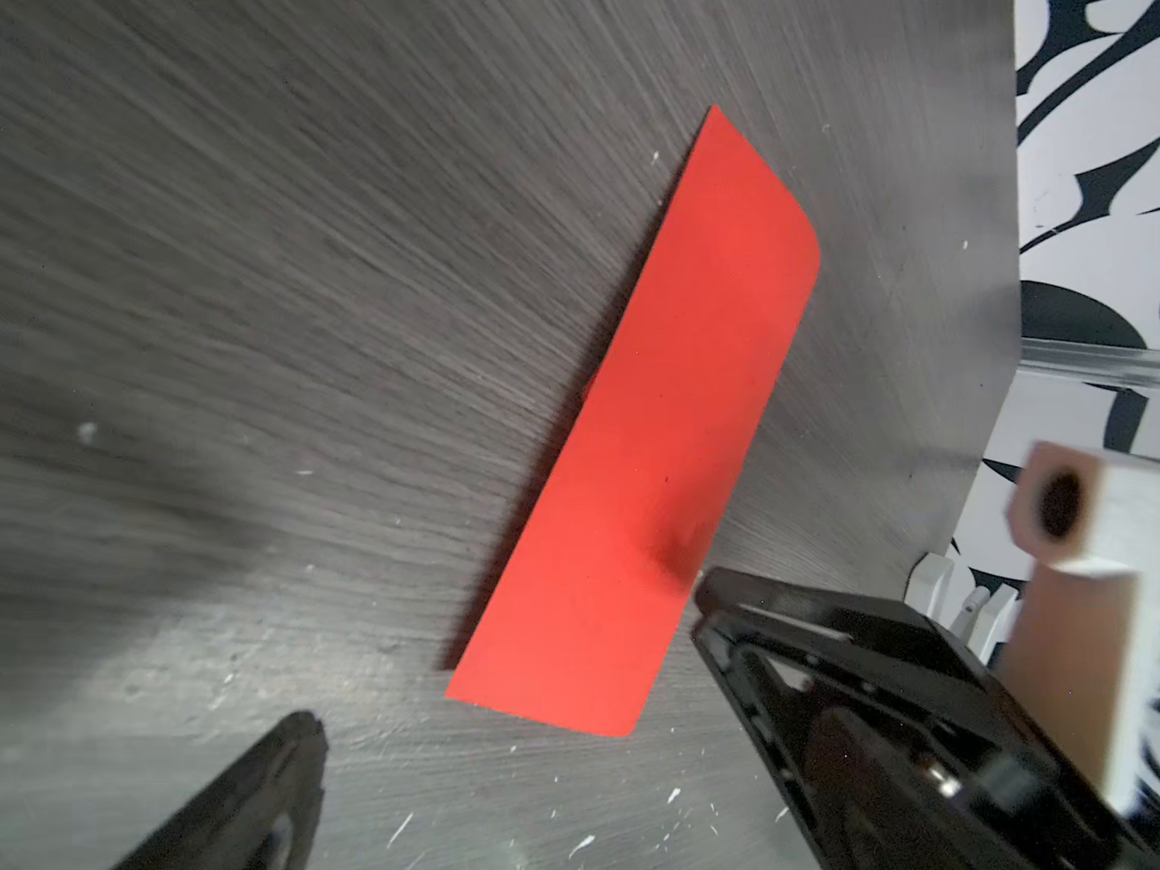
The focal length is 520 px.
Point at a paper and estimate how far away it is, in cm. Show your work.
Position in the image: (653, 435)
Edges: (534, 720), (779, 181)
Size in pixels = sqrt((779 - 534)^2 + (720 - 181)^2) = 592 px
Actual size: about 21.8 cm
Depth = focal length * actual size / size in pixels = 520 * 21.8 / 592 = 19.1 cm
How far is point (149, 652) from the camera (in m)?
0.10
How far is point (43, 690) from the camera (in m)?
0.10
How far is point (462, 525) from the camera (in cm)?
14.9
